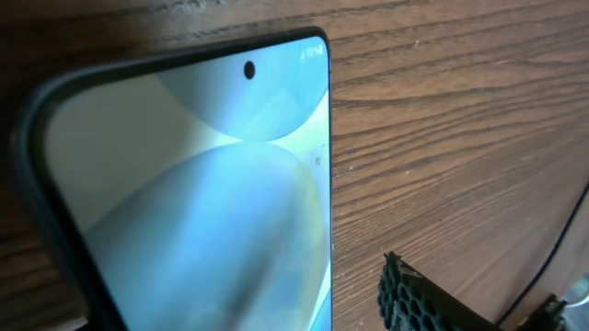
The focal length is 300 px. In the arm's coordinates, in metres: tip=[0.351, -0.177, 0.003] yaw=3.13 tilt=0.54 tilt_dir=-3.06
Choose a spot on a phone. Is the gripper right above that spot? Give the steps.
Phone: pixel (172, 143)
Where the gripper would land: (282, 259)
Gap right in the picture ≈ -0.029 m
Gap up in the picture ≈ 0.047 m
Picture right, in the arm's axes = (cos(yaw), sin(yaw)) = (cos(3.13), sin(3.13)) = (-1.000, 0.012)
Picture up, in the arm's axes = (-sin(yaw), cos(yaw)) = (-0.012, -1.000)
Move = gap right × picture right + gap up × picture up = -0.029 × (-1.000, 0.012) + 0.047 × (-0.012, -1.000) = (0.028, -0.047) m
Goal = tip + move = (0.351, -0.177) + (0.028, -0.047) = (0.379, -0.224) m
Distance to move = √(0.028² + (-0.047)²) = 0.055 m
Lined up (within 0.02 m)? 0.055 ≥ 0.02, so no
